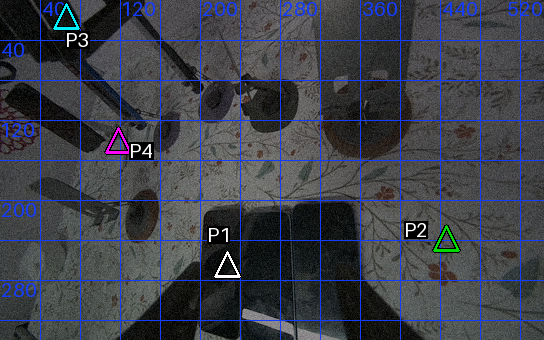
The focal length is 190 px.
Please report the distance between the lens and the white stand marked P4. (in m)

Roughly 0.48 m

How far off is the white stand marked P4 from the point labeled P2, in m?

Roughly 0.64 m

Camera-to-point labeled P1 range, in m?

Roughly 0.26 m

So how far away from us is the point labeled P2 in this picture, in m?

Roughly 0.17 m

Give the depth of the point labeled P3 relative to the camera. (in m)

Roughly 0.16 m

